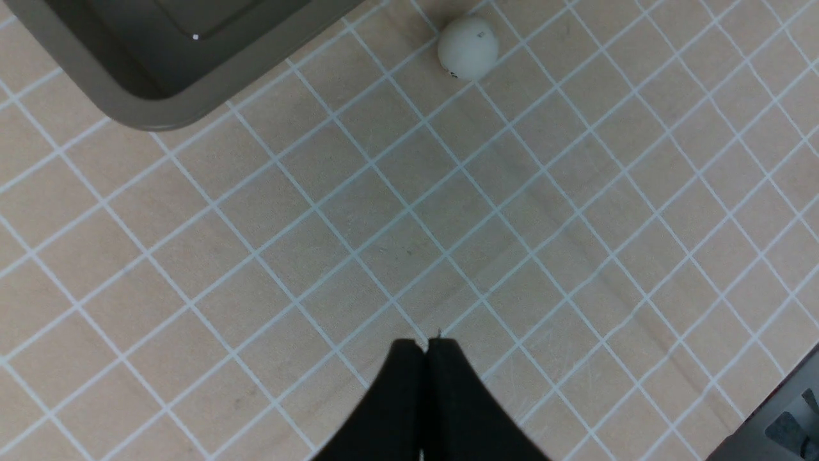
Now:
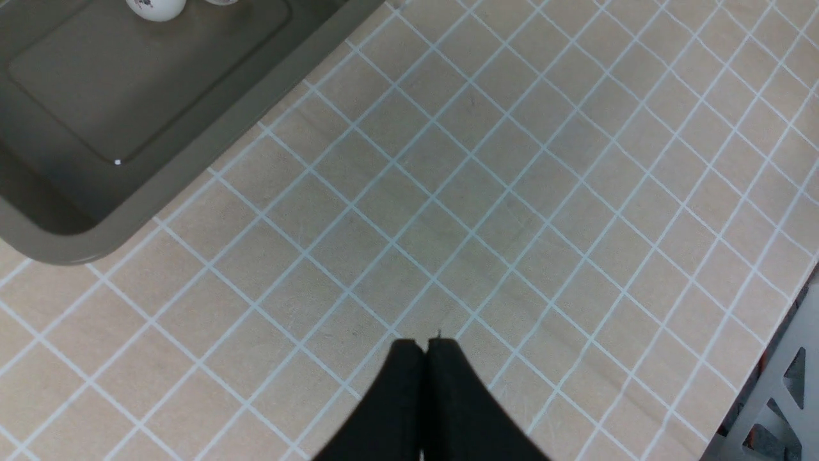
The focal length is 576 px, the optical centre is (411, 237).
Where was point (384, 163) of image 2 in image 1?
[465, 82]
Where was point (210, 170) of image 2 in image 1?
[287, 61]
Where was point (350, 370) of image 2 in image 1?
[400, 287]
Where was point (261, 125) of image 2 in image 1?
[344, 21]
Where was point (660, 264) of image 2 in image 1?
[732, 233]
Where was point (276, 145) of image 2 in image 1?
[357, 45]
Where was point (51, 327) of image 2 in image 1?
[115, 194]
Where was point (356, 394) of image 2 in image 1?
[402, 312]
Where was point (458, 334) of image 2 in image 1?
[511, 272]
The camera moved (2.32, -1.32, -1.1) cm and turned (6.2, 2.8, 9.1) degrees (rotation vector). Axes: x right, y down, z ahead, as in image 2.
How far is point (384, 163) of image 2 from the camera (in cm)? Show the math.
Match in image 1: (465, 82)
Lens distortion: small
Corrected for the turn = (465, 82) rotated by (-6.2, -2.8, -9.1) degrees = (416, 143)
Disparity in x = 416 - 384 = 32 px
Pixels from centre = 416 - 411 = 5 px
Depth = (focal length * move right - pixels from centre * move ahead) / disparity = (576 * 2.32 - 5 * (-1.1)) / 32 = (1336.32 - (-5.5)) / 32 = 1341.82 / 32 = 41.9 cm
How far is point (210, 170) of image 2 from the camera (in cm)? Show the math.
Match in image 1: (287, 61)
Lens distortion: small
Corrected for the turn = (287, 61) rotated by (-6.2, -2.8, -9.1) degrees = (240, 149)
Disparity in x = 240 - 210 = 30 px
Pixels from centre = 240 - 411 = -171 px
Depth = (focal length * move right - pixels from centre * move ahead) / disparity = (576 * 2.32 - (-171) * (-1.1)) / 30 = (1336.32 - 188.1) / 30 = 1148.22 / 30 = 38.3 cm
